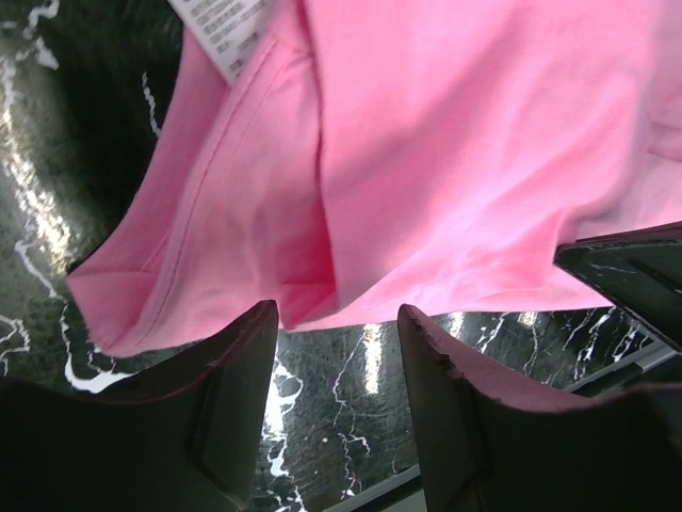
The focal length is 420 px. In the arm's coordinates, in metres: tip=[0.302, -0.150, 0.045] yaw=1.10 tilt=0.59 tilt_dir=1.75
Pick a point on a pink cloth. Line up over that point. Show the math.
Pink cloth: at (401, 152)
Spot straight below the gripper: (325, 299)
Error right in the picture: about 0.033 m
Error up in the picture: about 0.050 m
Picture right, in the arm's axes = (cos(yaw), sin(yaw)) = (cos(1.10), sin(1.10)) = (0.454, 0.891)
Picture up, in the arm's axes = (-sin(yaw), cos(yaw)) = (-0.891, 0.454)
Move = error right * picture right + error up * picture up = 0.033 * (0.454, 0.891) + 0.050 * (-0.891, 0.454) = (-0.030, 0.052) m
Target = tip + move = (0.302, -0.150) + (-0.030, 0.052) = (0.272, -0.098) m
Length of the move = sqrt((-0.030)^2 + 0.052^2) = 0.060 m
Lined up to begin with (within 0.02 m)? 0.060 >= 0.02, so no
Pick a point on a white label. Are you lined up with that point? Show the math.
White label: at (228, 27)
Spot straight below the gripper: (325, 299)
Error right in the picture: about -0.022 m
Error up in the picture: about 0.090 m
Picture right, in the arm's axes = (cos(yaw), sin(yaw)) = (cos(1.10), sin(1.10)) = (0.454, 0.891)
Picture up, in the arm's axes = (-sin(yaw), cos(yaw)) = (-0.891, 0.454)
Move = error right * picture right + error up * picture up = -0.022 * (0.454, 0.891) + 0.090 * (-0.891, 0.454) = (-0.090, 0.021) m
Target = tip + move = (0.302, -0.150) + (-0.090, 0.021) = (0.212, -0.129) m
Length of the move = sqrt((-0.090)^2 + 0.021^2) = 0.092 m
Lined up (within 0.02 m)? 0.092 >= 0.02, so no
